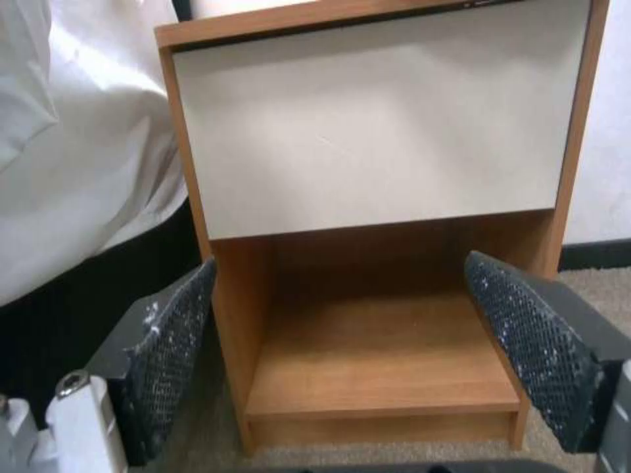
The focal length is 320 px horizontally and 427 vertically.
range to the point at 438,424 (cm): 46.1
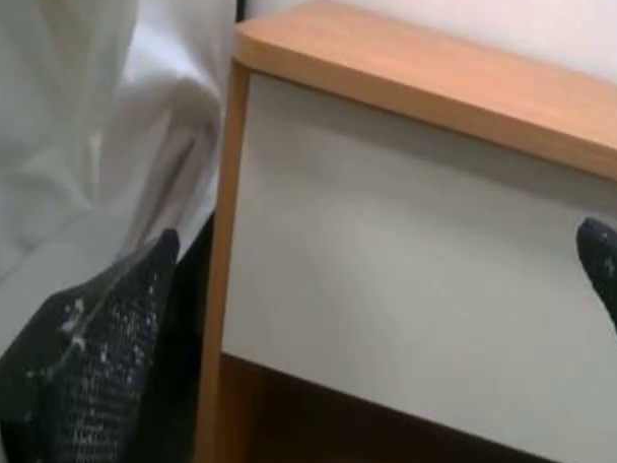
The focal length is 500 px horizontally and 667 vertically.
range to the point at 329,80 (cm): 26.7
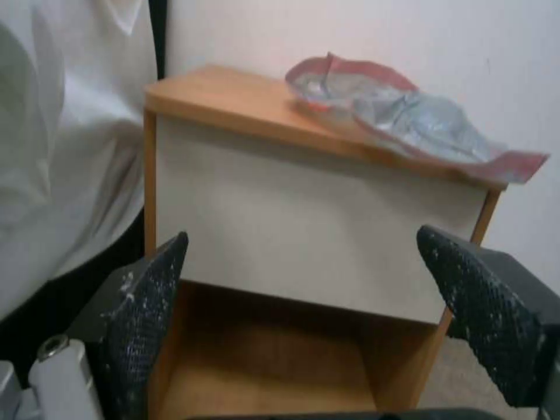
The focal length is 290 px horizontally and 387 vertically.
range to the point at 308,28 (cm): 54.7
